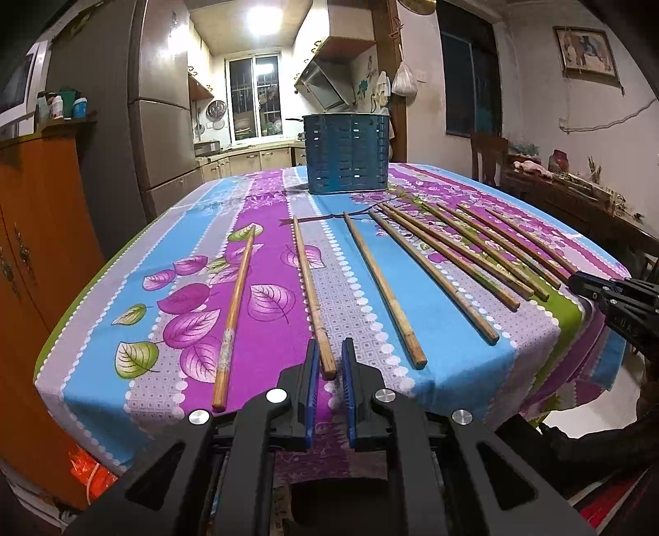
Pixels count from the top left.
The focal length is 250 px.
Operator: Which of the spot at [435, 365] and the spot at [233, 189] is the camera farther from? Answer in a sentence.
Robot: Comparing the spot at [435, 365] with the spot at [233, 189], the object at greater depth is the spot at [233, 189].
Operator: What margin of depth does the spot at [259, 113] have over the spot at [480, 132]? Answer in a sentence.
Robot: The camera's distance to the spot at [259, 113] is greater than its distance to the spot at [480, 132] by 1.294 meters.
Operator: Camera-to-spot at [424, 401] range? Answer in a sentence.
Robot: The depth of the spot at [424, 401] is 0.113 meters.
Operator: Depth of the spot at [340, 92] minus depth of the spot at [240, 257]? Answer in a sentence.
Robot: The depth gap between the spot at [240, 257] and the farther spot at [340, 92] is 1.702 meters.
